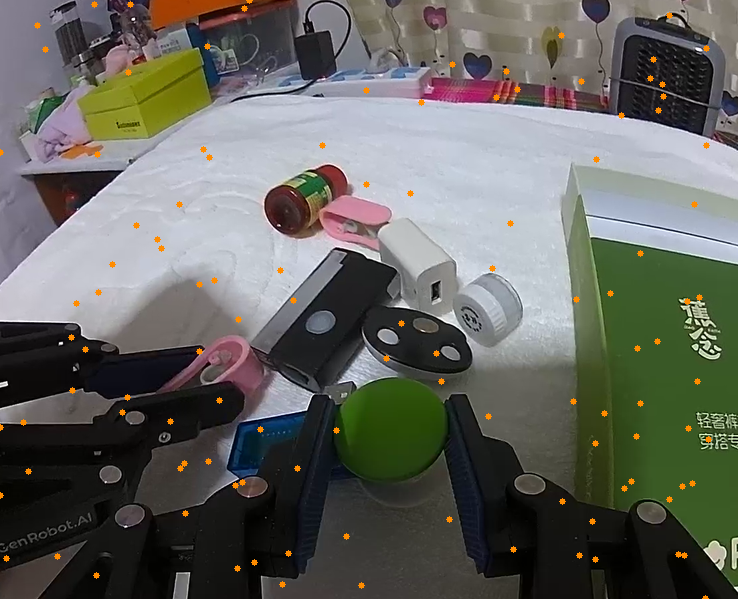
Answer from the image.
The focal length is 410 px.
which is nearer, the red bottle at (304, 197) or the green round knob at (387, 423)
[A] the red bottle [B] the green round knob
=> [B]
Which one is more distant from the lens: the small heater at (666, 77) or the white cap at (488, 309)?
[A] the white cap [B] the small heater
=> [B]
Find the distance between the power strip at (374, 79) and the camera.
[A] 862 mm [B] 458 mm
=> [B]
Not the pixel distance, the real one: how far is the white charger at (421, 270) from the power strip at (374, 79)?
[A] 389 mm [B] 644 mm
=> [A]
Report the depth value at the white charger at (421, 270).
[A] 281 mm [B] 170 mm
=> [B]
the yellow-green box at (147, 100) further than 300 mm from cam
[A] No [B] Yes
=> [B]
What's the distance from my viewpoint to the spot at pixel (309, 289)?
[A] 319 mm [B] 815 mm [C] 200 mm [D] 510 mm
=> [C]
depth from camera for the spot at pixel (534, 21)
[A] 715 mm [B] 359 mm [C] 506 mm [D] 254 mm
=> [C]
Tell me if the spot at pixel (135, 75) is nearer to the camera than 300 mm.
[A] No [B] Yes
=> [A]
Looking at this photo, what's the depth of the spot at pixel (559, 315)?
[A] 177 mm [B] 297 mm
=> [A]
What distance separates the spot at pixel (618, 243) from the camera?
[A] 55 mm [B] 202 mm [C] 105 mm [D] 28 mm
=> [B]
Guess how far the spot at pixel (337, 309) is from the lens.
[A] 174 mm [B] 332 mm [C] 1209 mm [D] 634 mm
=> [A]
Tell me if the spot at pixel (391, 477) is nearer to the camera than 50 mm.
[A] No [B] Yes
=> [A]
